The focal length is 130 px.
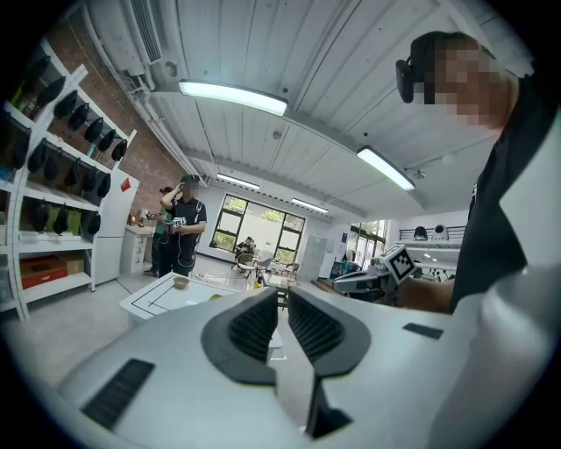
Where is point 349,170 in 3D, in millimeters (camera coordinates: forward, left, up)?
(2286, -1297, 1005)

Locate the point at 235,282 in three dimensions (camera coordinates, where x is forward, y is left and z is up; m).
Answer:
(2.924, 1.116, -1.447)

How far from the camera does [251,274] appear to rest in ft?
11.955

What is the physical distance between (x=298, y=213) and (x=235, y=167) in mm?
2728

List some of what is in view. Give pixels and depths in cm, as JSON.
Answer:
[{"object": "bystander", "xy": [184, 231], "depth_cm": 115.9}]

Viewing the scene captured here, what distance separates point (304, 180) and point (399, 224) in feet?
17.051

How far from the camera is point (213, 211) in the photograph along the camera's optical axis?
4.380 meters

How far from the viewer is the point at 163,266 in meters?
1.122

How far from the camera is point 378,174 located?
2075 mm

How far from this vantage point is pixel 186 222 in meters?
1.234

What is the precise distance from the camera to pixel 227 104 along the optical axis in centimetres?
145.0

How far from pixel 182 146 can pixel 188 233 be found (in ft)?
9.660

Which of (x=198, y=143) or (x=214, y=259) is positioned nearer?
(x=198, y=143)

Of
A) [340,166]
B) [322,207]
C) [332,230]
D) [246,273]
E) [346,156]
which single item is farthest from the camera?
[332,230]

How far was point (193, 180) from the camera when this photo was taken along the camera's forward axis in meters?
1.237

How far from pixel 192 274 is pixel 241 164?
2852 millimetres

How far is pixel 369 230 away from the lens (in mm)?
4514

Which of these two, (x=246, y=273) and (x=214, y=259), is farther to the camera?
(x=214, y=259)
